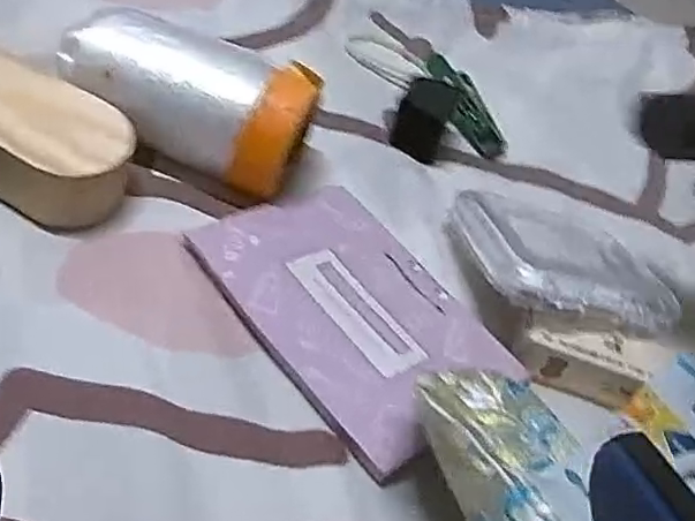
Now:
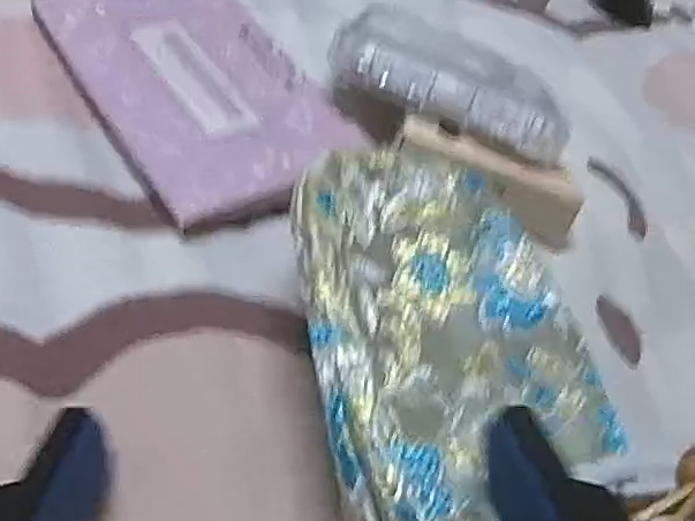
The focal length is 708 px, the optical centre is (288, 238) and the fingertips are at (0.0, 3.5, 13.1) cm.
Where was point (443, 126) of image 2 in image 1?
[562, 321]
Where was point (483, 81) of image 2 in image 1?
[598, 274]
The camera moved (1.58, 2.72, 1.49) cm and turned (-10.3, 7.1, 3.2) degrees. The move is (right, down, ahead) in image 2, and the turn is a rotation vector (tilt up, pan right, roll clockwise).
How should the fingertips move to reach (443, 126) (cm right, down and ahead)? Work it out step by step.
In image 1: (562, 321)
Lens distortion: too large to triangulate
Estimated depth: about 18.9 cm
Right of the camera = (x - centre x) * depth / focal length = (443 - 288) * 18.9 / 708 = 4.1 cm
Down from the camera = (y - centre y) * depth / focal length = (126 - 238) * 18.9 / 708 = -3.0 cm
From the fingertips = (right, down, depth) - fingertips = (4.1, -3.0, 18.9) - (0.0, 3.5, 13.1) = (4.1, -6.5, 5.8) cm
Between the fingers? no
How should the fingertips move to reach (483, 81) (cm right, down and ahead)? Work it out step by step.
In image 1: (598, 274)
Lens distortion: too large to triangulate
Estimated depth: about 19.5 cm
Right of the camera: about 5.6 cm
Down from the camera: about -4.5 cm
From the fingertips = (right, down, depth) - fingertips = (5.6, -4.5, 19.5) - (0.0, 3.5, 13.1) = (5.6, -8.0, 6.4) cm
Between the fingers? no
